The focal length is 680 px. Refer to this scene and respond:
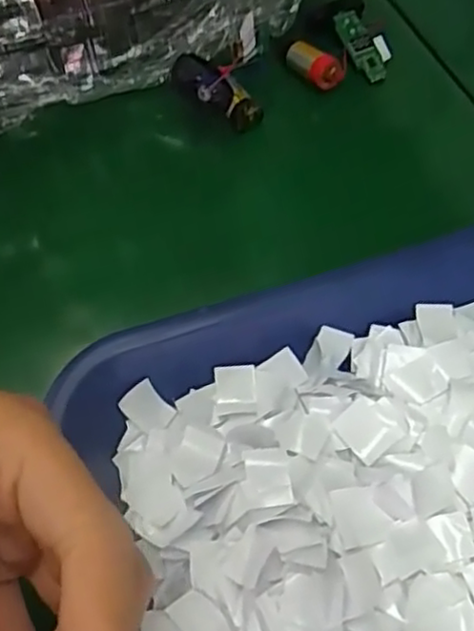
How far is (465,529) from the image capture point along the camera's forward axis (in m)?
0.232

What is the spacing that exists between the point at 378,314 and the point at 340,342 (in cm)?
1.9

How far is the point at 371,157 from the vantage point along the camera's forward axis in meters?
0.455

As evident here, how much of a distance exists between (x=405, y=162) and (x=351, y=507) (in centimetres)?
29.3

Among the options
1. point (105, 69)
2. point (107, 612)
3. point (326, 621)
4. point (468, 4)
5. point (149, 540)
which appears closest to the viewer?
point (107, 612)

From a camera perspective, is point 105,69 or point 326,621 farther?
point 105,69

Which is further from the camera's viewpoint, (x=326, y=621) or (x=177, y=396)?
(x=177, y=396)

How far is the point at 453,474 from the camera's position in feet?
0.792

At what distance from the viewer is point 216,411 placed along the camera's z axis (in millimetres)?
254

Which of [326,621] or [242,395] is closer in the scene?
[326,621]

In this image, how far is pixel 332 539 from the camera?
0.229 m

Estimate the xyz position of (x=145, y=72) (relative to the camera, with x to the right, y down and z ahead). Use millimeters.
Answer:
(-48, -126, 350)

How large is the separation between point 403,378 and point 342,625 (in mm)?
91

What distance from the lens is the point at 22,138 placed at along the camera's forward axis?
0.359 m

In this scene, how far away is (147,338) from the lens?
0.248 metres

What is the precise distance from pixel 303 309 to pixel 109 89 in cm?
17.7

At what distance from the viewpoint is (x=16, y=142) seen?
0.358 meters

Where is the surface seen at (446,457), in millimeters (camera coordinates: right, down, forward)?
(74, 50, 243)

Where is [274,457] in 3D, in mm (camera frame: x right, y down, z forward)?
(13, 50, 237)

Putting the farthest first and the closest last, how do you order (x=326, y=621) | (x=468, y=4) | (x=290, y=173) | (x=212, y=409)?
(x=468, y=4) → (x=290, y=173) → (x=212, y=409) → (x=326, y=621)

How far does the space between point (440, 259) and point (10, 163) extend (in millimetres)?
236

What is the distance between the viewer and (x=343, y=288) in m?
0.261

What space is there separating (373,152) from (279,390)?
9.81 inches
